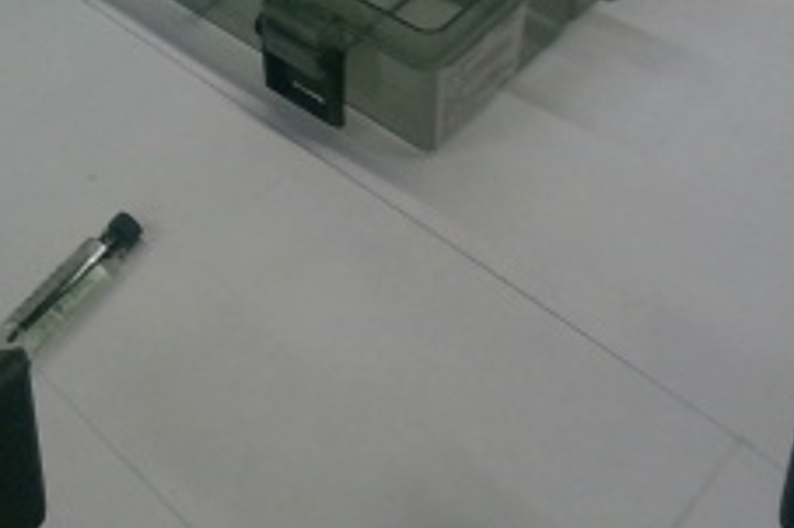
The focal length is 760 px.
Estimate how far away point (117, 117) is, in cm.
22.5
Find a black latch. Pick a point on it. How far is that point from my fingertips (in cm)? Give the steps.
Where the fingertips would meet: at (398, 382), depth ~ 11.2 cm
Black latch: at (299, 33), depth ~ 18.9 cm
Forward = object depth - fingertip depth = 18.9 - 11.2 = 7.7 cm
Right of the fingertips ~ -1.9 cm
Down from the fingertips ~ -8.3 cm
Straight-line distance = sqrt(forward**2 + right**2 + down**2) = sqrt(7.7**2 + (-1.9)**2 + (-8.3)**2) = 11.5 cm
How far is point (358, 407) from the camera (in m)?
0.175
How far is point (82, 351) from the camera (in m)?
0.188
